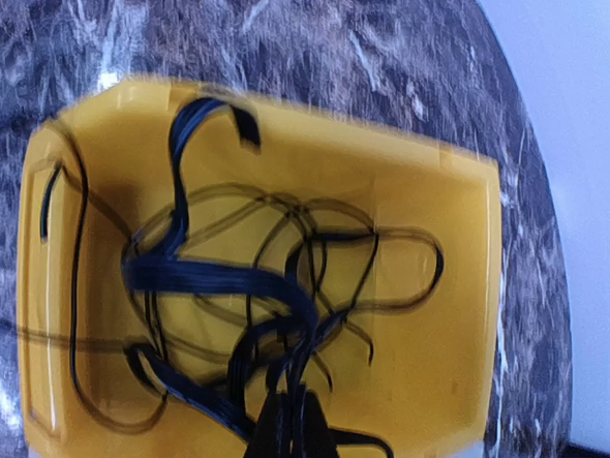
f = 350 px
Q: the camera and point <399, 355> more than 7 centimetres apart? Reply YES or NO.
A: YES
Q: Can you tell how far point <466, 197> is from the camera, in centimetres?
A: 13.5
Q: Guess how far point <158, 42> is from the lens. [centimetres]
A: 15.1
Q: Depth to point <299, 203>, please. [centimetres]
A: 17.1
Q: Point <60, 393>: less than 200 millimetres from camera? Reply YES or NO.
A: YES
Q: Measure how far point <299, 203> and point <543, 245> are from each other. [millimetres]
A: 261
